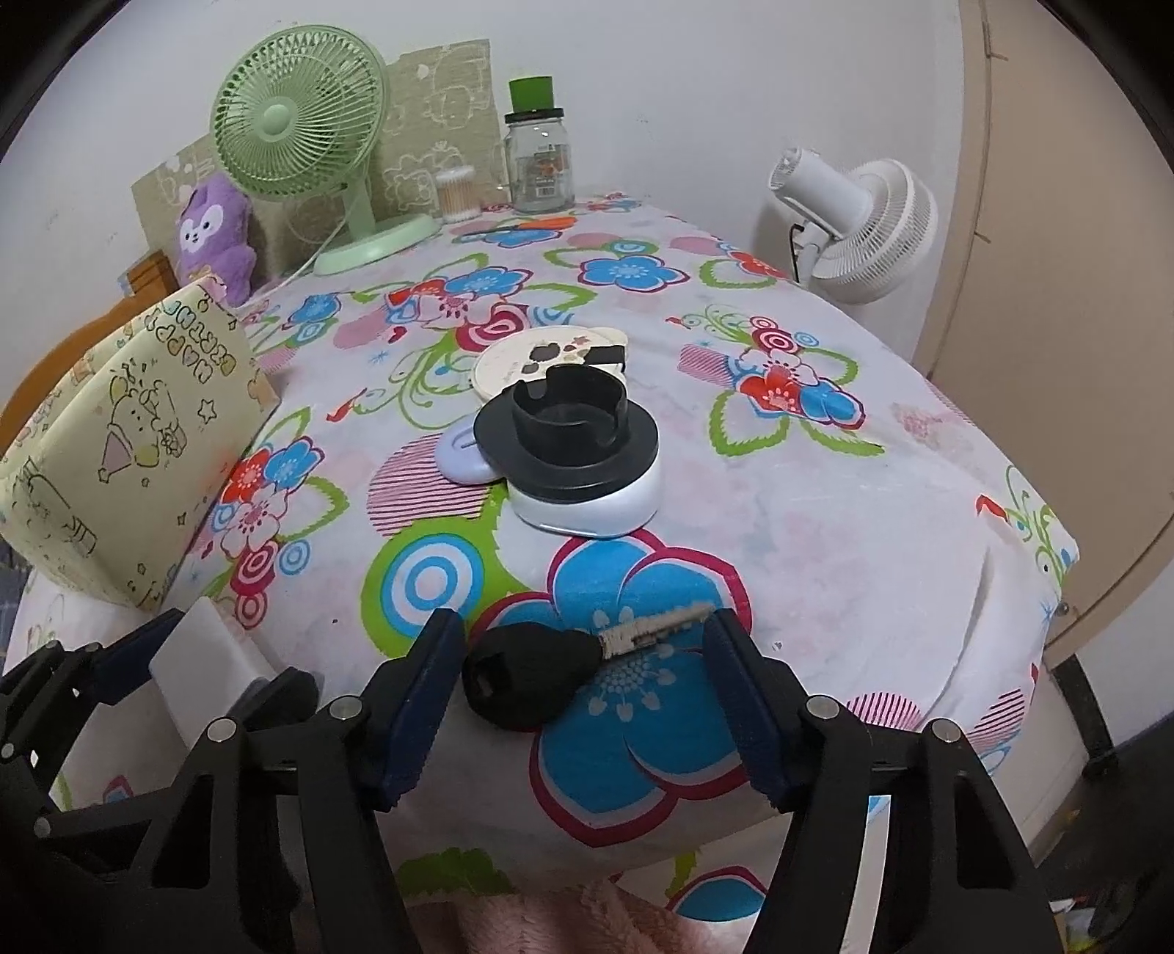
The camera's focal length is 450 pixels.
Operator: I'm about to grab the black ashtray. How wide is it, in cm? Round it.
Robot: 5 cm
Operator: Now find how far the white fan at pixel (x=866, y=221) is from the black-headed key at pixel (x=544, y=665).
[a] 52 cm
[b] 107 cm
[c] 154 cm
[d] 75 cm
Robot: d
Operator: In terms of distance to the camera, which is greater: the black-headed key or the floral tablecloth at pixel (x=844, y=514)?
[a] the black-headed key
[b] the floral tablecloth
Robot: b
